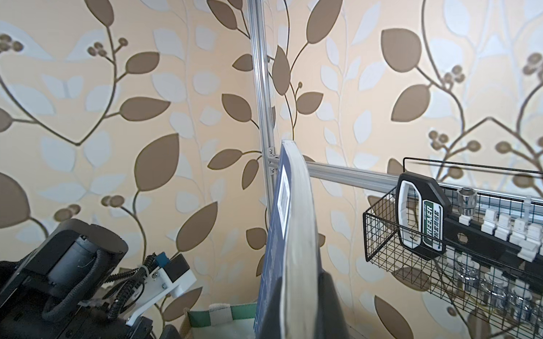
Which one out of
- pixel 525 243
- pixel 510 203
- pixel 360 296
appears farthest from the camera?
pixel 360 296

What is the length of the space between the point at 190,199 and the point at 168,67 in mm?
343

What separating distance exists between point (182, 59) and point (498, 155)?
2.420ft

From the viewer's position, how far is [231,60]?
0.76 meters

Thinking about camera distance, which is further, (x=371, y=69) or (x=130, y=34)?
(x=130, y=34)

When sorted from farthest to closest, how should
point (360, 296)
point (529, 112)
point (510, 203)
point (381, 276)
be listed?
1. point (360, 296)
2. point (381, 276)
3. point (510, 203)
4. point (529, 112)

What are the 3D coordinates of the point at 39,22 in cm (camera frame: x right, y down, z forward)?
(-46.1, -27.7, 52.1)

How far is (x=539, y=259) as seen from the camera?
238 millimetres

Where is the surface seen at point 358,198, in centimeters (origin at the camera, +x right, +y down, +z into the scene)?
(21.9, 6.6, 59.2)

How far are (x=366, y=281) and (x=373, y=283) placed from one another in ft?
0.07

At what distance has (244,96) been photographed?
0.80 m

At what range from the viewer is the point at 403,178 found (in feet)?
1.24

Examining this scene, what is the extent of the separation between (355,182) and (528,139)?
1.046 feet

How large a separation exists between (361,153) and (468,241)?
0.968ft

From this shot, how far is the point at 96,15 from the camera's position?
1.866 ft

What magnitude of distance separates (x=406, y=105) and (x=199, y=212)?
2.003ft

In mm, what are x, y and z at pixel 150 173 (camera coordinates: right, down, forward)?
(-307, 5, 667)

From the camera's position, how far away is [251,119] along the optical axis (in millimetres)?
820

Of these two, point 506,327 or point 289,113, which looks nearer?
point 506,327

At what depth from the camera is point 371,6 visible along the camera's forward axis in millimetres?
481

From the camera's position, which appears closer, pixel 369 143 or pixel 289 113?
pixel 369 143

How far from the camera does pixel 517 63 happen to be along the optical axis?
0.32m

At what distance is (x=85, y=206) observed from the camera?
0.60 metres
